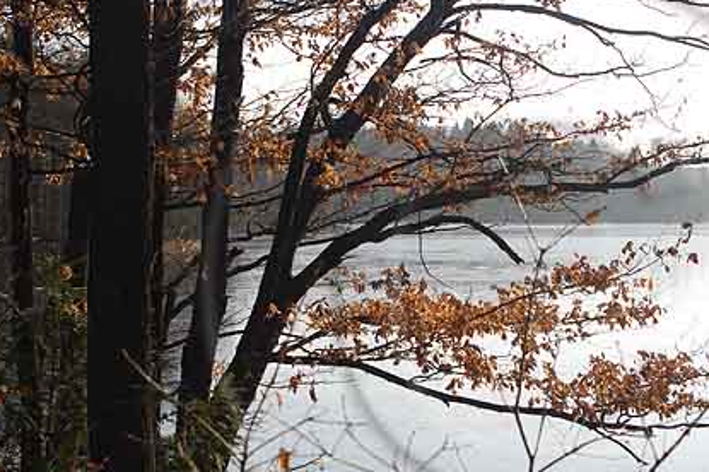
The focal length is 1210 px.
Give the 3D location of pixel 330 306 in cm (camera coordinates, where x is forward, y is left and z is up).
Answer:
(1052, 19, -61)

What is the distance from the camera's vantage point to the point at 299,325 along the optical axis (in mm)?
11838

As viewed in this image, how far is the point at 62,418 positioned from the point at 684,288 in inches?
952

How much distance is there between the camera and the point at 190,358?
31.3 feet

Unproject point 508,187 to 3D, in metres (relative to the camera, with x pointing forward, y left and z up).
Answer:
(8.29, -1.06, 0.34)

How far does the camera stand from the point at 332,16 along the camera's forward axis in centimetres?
966

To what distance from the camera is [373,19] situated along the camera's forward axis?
30.5ft

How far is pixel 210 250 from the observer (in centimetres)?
970

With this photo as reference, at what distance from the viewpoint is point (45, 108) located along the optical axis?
13021mm

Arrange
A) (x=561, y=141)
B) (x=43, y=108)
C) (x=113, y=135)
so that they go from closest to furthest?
(x=113, y=135) < (x=561, y=141) < (x=43, y=108)

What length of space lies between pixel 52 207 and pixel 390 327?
21789 millimetres

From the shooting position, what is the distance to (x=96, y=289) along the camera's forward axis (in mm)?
5429

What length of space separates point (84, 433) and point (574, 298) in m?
5.86

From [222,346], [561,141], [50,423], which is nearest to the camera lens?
[50,423]

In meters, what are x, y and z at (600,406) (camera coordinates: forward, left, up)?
(8.77, -1.81, -1.26)

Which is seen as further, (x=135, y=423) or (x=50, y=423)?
(x=50, y=423)

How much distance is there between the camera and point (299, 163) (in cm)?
906

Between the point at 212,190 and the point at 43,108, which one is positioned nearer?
the point at 212,190

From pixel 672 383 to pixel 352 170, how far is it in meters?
3.17

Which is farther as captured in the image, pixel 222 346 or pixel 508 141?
pixel 222 346

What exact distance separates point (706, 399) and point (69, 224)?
209 inches

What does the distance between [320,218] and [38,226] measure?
37.5 feet

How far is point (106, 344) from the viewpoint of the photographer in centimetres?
538
